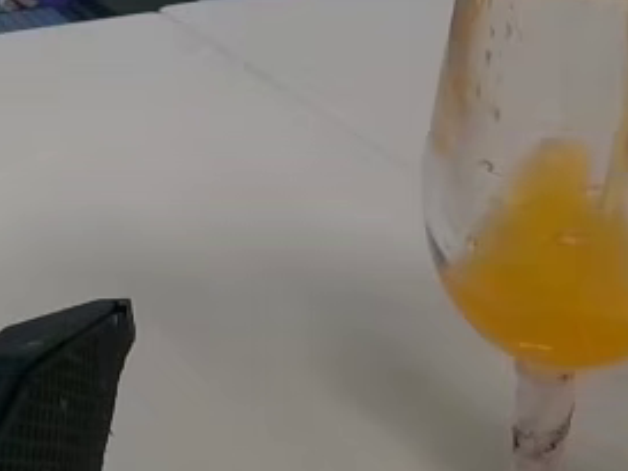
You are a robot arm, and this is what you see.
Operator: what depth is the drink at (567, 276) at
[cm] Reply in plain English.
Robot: 17.9cm, roughly.
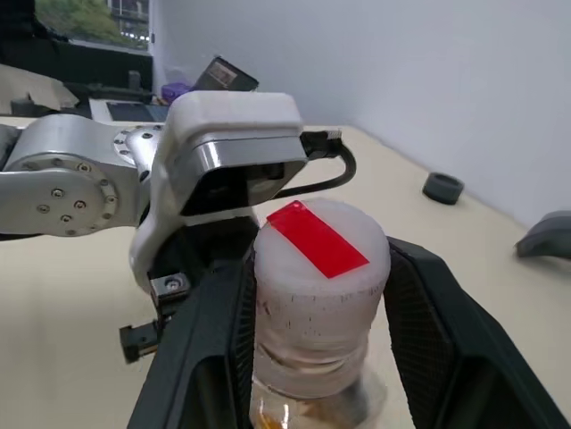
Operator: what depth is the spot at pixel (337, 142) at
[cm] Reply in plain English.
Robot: 13.6cm, roughly.
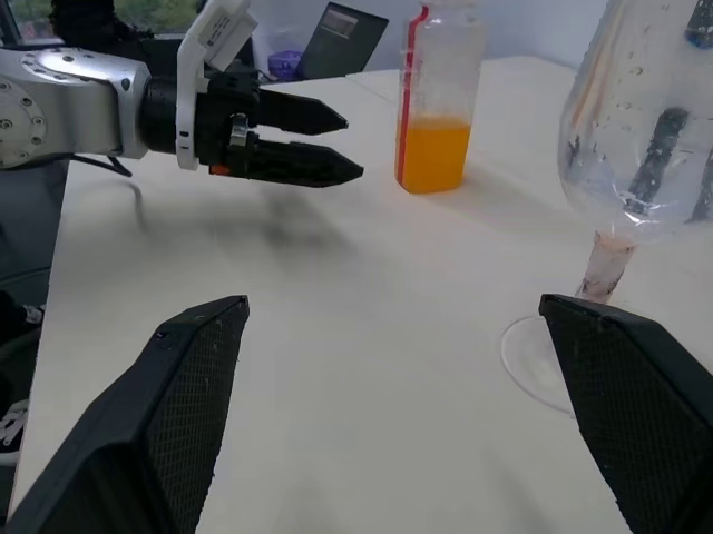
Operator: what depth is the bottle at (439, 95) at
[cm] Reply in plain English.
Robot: 33.0cm, roughly.
